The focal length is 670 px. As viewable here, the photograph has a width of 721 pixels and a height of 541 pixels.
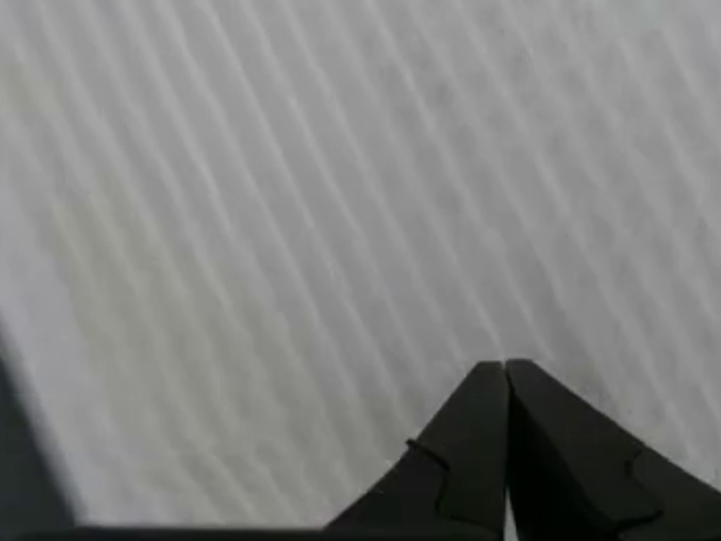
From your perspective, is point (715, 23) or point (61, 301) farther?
point (61, 301)

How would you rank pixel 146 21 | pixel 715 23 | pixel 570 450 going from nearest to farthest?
pixel 570 450, pixel 715 23, pixel 146 21

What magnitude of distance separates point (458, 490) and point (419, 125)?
74 millimetres

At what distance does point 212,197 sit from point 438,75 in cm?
4.8

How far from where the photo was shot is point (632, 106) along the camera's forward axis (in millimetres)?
111

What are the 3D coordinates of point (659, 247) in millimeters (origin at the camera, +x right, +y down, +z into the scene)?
(52, -4, 110)

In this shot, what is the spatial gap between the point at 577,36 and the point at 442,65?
0.024m

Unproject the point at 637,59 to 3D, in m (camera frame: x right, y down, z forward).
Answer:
(0.047, -0.036, 0.111)

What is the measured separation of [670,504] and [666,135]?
0.072 meters

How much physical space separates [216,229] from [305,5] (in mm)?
45

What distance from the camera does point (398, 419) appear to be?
12.3 cm

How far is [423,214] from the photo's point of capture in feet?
0.395

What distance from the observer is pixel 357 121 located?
123 mm

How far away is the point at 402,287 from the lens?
0.121m

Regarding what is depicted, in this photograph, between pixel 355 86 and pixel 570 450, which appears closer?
pixel 570 450

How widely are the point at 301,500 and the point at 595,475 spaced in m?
0.075

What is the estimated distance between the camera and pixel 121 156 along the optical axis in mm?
136

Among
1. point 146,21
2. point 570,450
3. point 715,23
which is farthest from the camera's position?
point 146,21

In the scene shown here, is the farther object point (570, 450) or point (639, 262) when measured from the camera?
point (639, 262)

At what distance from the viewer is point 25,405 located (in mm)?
142

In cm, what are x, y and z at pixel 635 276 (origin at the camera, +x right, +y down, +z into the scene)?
(4.8, 0.1, 11.2)

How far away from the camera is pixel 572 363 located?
4.52 inches

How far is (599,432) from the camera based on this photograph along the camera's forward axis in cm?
7.5
